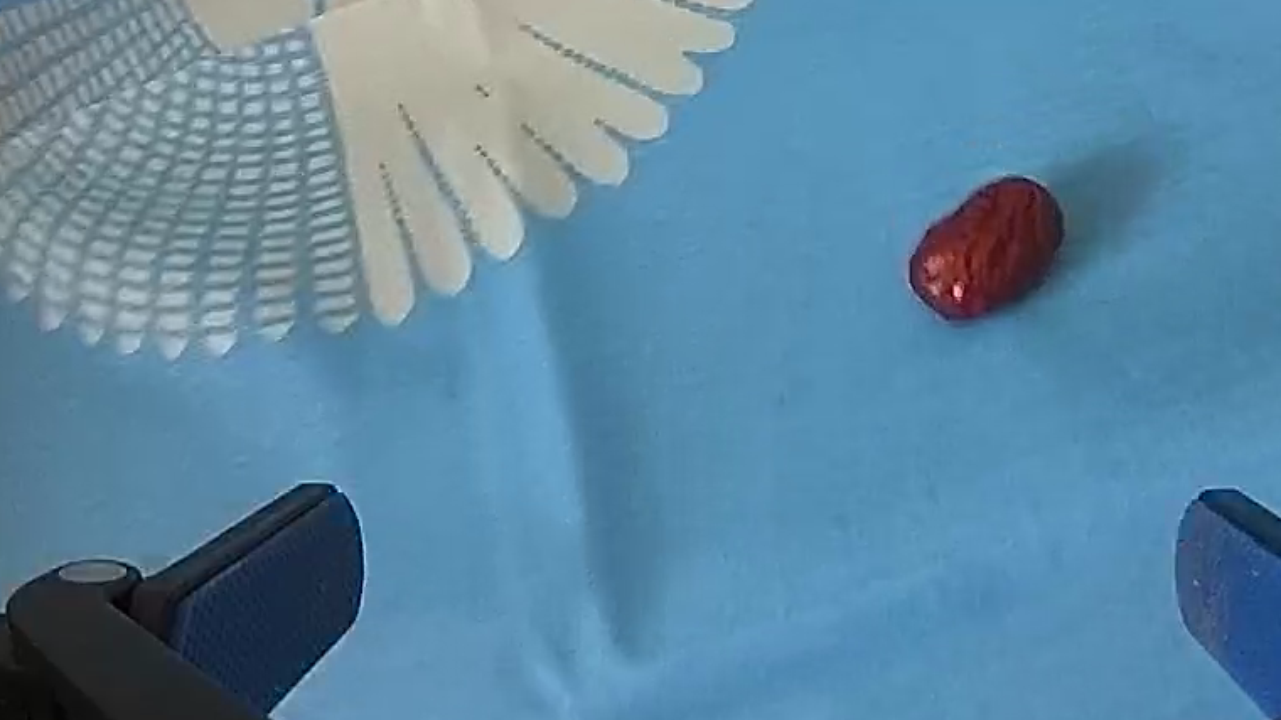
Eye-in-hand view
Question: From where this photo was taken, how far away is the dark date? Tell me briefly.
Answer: Maybe 23.5 cm.

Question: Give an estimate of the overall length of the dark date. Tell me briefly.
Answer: Looks like 3.2 cm.

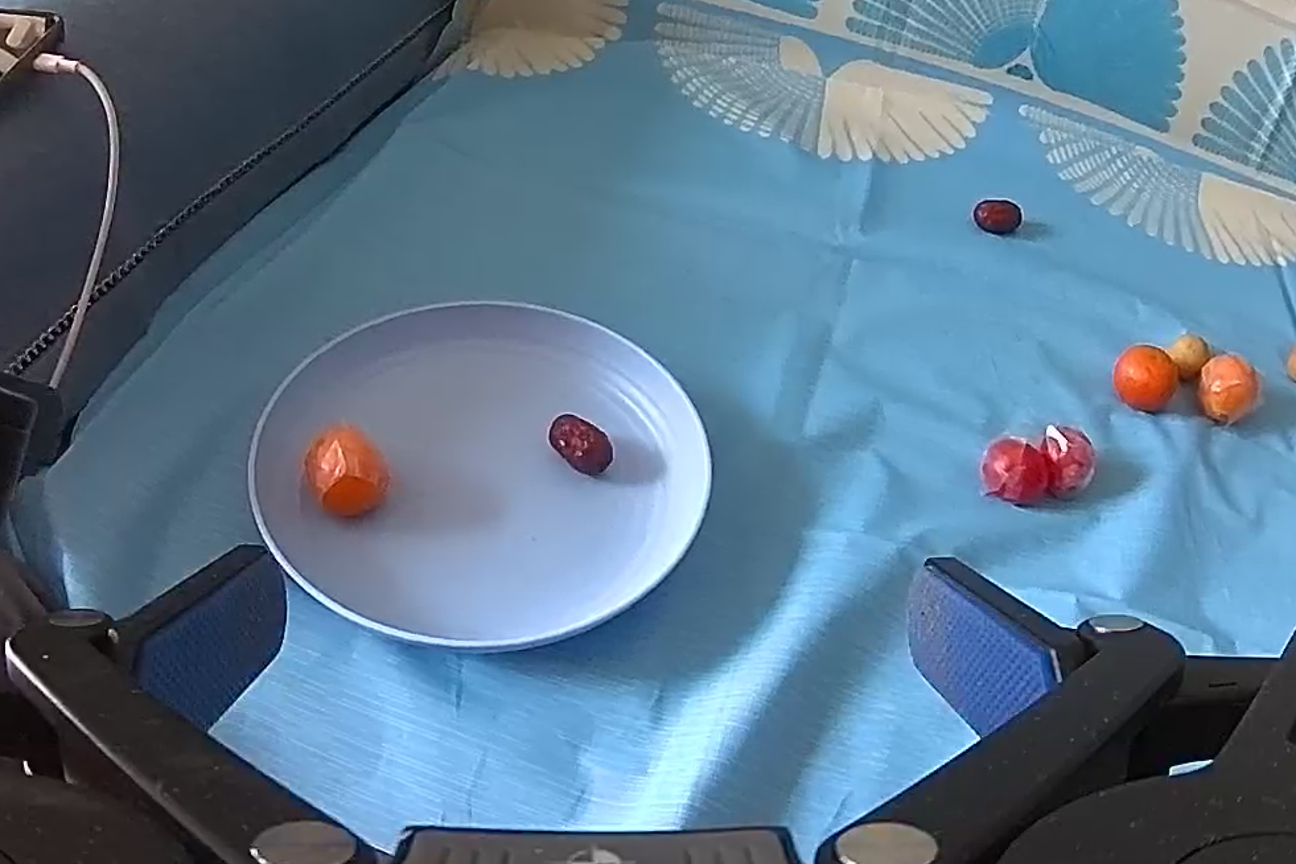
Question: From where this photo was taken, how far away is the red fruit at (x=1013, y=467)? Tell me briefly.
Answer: Maybe 43.1 cm.

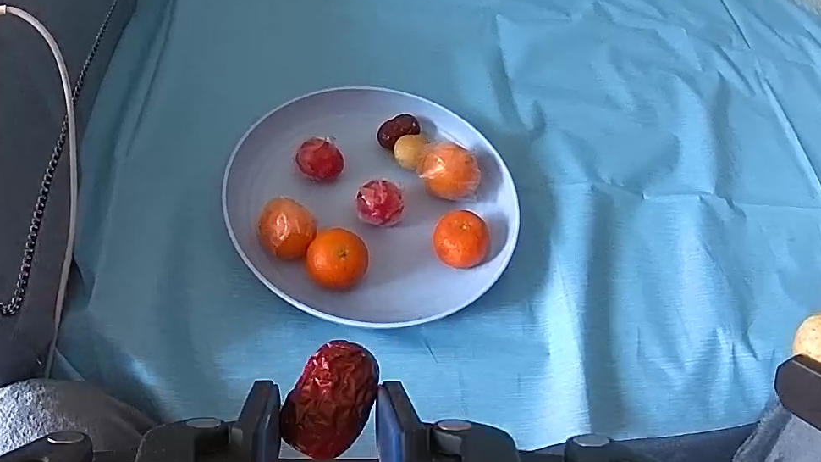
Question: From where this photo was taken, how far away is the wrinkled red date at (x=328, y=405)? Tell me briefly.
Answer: Maybe 13.8 cm.

